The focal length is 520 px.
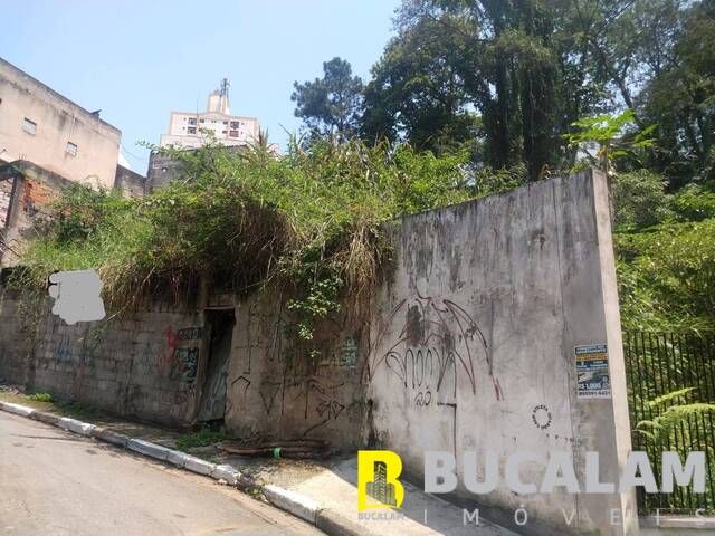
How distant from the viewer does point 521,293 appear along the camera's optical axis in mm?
5480

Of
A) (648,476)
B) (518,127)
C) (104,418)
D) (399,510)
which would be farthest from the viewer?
(518,127)

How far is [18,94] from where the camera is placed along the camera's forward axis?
79.8 ft

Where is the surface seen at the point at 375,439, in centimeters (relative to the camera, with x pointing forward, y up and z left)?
(691, -230, -25)

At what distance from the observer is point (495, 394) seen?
5.51 meters

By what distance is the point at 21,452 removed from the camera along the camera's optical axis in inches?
276

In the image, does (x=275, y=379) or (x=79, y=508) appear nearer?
(x=79, y=508)

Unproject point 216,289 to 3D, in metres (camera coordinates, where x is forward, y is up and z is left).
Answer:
(9.56, -0.40, 2.62)

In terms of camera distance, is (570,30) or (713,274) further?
(570,30)

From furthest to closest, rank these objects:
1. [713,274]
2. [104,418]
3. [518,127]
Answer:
[518,127] > [104,418] > [713,274]

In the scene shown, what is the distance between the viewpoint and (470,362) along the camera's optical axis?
584 centimetres

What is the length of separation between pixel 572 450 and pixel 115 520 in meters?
4.24

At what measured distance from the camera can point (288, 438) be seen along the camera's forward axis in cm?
789

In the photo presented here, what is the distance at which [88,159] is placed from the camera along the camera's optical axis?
91.3 ft

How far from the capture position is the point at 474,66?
62.5ft

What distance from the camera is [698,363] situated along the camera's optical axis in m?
5.20

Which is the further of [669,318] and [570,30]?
[570,30]

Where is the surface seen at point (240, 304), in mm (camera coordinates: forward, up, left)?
(9086, -640, 2059)

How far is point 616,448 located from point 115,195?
16.3 meters

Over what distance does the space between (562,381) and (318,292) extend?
138 inches

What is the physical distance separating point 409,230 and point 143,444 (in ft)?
18.0

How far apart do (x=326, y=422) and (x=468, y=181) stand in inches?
208

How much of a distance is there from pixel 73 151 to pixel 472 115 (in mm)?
20542
